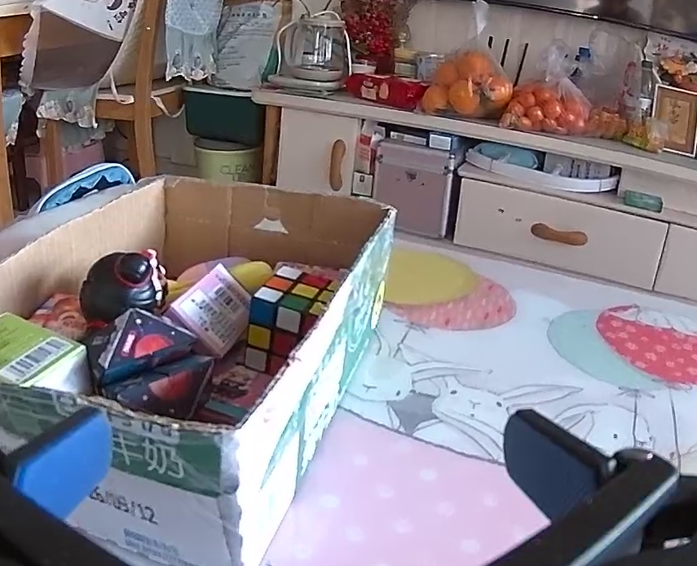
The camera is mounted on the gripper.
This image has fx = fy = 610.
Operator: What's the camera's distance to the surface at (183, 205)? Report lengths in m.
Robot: ~0.482 m
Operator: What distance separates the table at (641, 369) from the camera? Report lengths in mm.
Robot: ~439 mm
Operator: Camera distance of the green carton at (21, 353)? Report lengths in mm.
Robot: ~258 mm
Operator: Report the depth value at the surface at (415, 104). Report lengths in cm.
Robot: ~136.9 cm
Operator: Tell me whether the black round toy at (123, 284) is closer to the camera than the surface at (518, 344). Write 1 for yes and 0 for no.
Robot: 1
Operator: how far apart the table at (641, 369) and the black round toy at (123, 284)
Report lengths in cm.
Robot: ~38.6 cm
